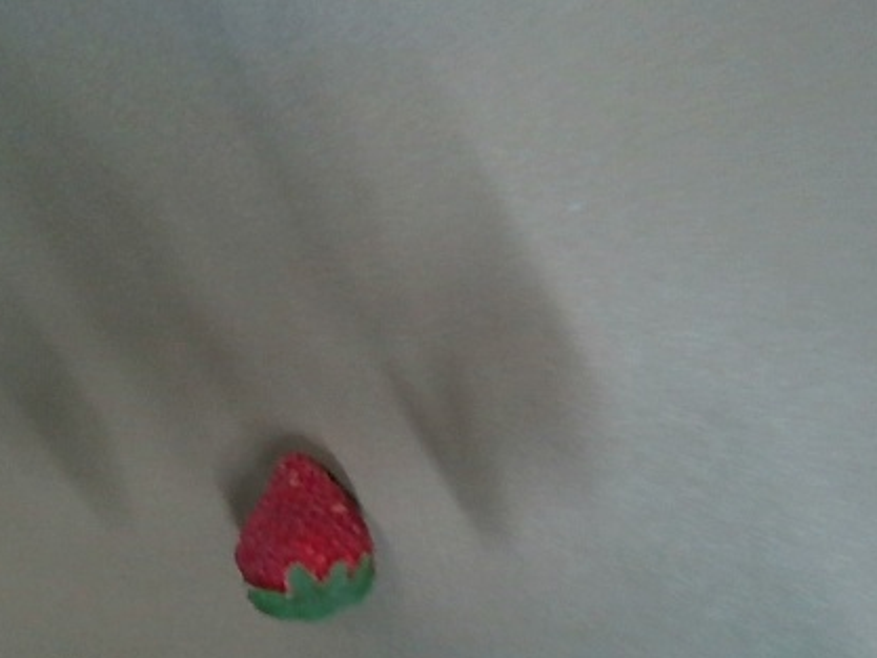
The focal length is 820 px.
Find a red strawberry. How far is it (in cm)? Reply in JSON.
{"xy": [301, 553], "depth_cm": 18.8}
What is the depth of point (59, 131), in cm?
18.1
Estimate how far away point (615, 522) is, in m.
0.199
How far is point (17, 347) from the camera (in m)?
0.197
